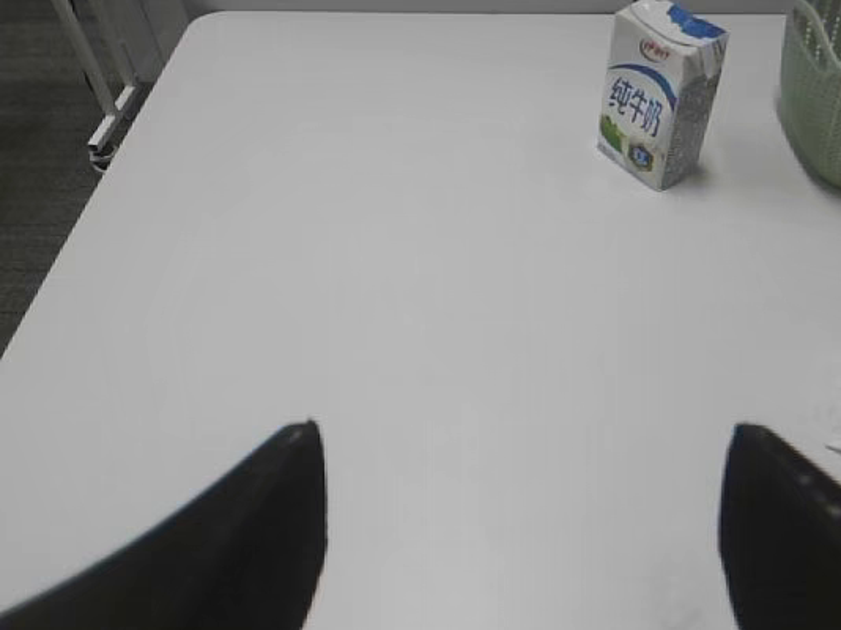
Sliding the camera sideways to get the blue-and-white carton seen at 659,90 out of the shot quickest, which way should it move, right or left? Left.
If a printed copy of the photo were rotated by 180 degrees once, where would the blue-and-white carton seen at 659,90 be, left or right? Left.
